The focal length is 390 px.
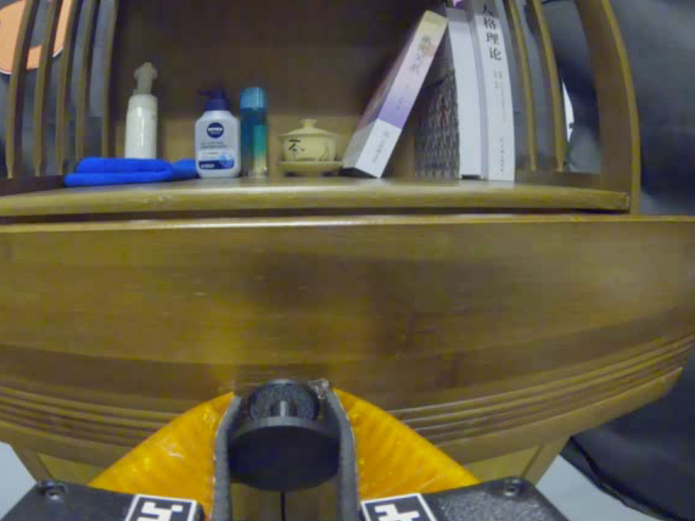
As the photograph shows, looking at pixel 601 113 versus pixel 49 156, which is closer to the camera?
pixel 601 113

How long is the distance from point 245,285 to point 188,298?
0.074ft

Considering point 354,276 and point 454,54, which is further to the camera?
point 454,54

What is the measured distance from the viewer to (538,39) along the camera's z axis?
0.310m

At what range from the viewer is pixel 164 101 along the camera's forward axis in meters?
0.495

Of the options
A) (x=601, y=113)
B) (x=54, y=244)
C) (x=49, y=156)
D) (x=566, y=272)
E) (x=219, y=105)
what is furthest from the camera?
(x=219, y=105)

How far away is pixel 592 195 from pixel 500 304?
163mm

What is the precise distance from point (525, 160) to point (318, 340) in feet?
1.188

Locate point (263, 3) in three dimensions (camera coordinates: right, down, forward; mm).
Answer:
(-113, -457, 470)

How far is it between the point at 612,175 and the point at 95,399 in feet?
1.259

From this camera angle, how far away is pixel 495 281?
6.15 inches

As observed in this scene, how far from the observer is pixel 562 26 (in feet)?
2.413

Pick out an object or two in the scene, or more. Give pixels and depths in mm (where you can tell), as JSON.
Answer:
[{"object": "countertop", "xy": [279, 197]}, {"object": "soft blue cloth", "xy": [123, 171], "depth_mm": 383}]

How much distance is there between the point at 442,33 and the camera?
1.210 ft

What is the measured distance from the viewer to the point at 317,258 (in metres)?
0.141

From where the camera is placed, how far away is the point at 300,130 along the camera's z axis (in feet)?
1.561

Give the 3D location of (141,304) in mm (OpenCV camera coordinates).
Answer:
(-77, 20, 133)

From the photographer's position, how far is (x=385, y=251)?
0.475 feet
